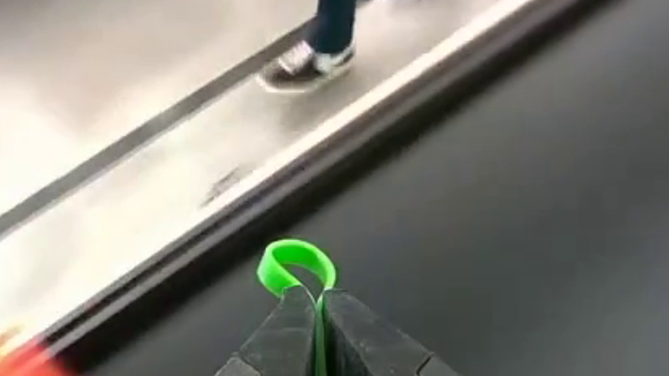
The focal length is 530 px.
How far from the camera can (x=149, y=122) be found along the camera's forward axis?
155.0 centimetres

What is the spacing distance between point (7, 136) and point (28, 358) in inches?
66.87

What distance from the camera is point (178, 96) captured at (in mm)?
1587

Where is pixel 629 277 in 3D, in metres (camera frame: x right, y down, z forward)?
(0.139, 0.043, 0.265)

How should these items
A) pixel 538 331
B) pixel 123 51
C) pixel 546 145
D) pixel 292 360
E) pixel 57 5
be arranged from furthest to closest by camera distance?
pixel 57 5, pixel 123 51, pixel 546 145, pixel 538 331, pixel 292 360

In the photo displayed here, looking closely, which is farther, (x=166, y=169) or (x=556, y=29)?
(x=166, y=169)

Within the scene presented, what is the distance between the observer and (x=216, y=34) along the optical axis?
1.722 meters

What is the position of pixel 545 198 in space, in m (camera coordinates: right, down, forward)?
(0.112, 0.006, 0.297)

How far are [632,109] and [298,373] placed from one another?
1.033 ft

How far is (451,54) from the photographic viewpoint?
35.5cm

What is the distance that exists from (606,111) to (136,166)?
1347 millimetres

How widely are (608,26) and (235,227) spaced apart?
0.886 feet

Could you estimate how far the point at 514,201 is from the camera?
0.299m

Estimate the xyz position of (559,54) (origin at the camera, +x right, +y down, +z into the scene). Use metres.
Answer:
(0.141, -0.084, 0.357)

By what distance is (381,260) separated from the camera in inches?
11.45

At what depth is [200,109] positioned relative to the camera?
1549mm

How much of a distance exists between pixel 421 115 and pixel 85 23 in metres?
1.941

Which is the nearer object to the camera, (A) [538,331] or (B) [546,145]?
(A) [538,331]

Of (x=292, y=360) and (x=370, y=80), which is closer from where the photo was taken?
(x=292, y=360)

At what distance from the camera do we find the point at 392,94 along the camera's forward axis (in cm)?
34.4

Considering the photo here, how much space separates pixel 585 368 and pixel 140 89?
5.324 feet

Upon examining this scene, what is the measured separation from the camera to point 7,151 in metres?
1.588

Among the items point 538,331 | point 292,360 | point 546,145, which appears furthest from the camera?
point 546,145
